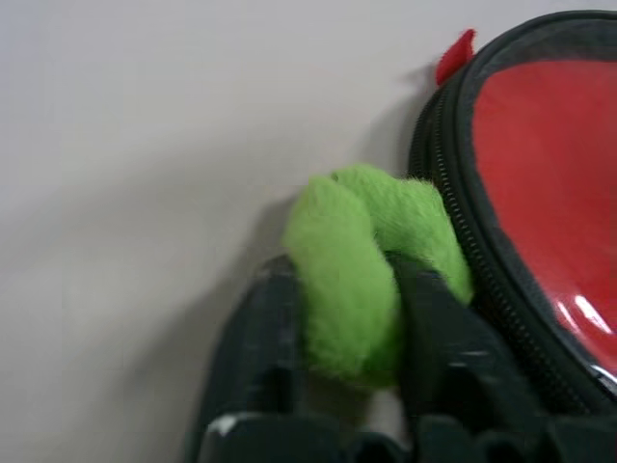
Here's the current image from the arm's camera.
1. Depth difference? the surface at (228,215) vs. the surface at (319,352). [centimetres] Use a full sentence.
The depth gap between the surface at (319,352) and the farther surface at (228,215) is 3.8 centimeters.
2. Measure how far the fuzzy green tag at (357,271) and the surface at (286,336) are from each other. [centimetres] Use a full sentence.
The distance of the fuzzy green tag at (357,271) from the surface at (286,336) is about 2.0 centimeters.
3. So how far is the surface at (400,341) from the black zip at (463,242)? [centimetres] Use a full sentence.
The direct distance between the surface at (400,341) and the black zip at (463,242) works out to 3.5 centimeters.
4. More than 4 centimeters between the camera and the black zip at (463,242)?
Yes.
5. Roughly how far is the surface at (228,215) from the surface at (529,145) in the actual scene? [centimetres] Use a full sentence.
The estimated distance from the surface at (529,145) to the surface at (228,215) is 9.9 centimeters.
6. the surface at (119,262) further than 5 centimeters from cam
Yes.
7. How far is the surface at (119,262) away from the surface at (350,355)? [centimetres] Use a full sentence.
As the crow flies, the surface at (119,262) to the surface at (350,355) is 6.5 centimeters.
